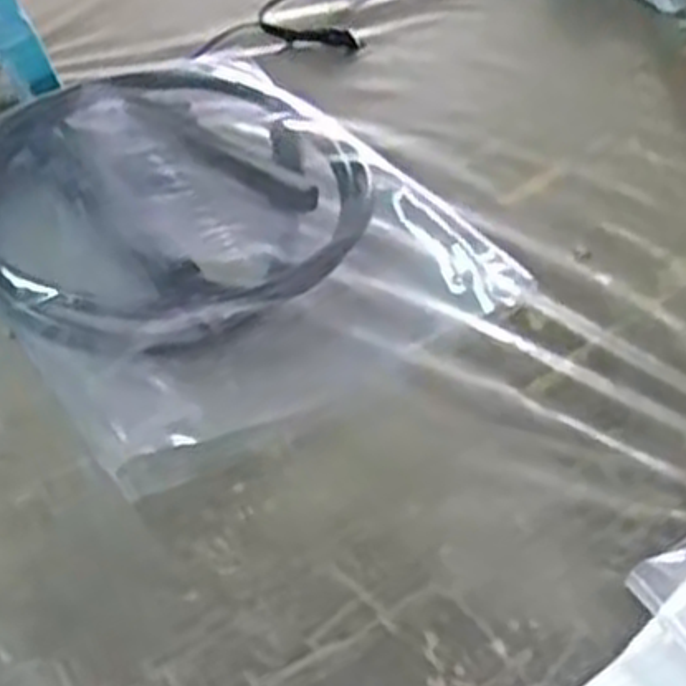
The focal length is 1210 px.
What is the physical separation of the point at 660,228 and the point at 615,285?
0.07 metres

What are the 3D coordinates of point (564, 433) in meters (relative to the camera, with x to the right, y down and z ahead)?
(0.108, 0.045, 0.599)

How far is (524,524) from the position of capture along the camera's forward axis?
55.4 centimetres

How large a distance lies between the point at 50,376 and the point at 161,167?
0.17m

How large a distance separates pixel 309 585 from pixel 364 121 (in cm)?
39.8

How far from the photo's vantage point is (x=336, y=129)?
2.582 feet

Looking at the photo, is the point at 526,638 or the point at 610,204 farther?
the point at 610,204

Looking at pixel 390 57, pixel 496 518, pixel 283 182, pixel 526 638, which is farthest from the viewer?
pixel 390 57

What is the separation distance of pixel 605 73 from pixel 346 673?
52.8cm

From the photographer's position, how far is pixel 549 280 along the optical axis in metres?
0.69

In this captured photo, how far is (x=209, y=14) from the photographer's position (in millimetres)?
933

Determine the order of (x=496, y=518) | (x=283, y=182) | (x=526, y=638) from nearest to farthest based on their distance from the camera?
(x=526, y=638) < (x=496, y=518) < (x=283, y=182)

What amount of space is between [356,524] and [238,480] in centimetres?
6.3

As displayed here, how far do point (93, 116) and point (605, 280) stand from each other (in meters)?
0.35

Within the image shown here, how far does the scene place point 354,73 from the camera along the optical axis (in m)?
0.88

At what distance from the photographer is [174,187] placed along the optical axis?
71.7 cm

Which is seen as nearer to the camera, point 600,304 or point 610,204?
point 600,304

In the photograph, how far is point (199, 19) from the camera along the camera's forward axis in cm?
93.3

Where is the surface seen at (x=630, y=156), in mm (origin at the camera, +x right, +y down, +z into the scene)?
(185, -120, 789)

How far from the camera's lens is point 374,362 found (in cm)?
63.5

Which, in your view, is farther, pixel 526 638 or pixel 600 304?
pixel 600 304

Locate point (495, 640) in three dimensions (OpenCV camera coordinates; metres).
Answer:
(0.063, 0.124, 0.508)

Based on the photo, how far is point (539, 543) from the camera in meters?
0.55
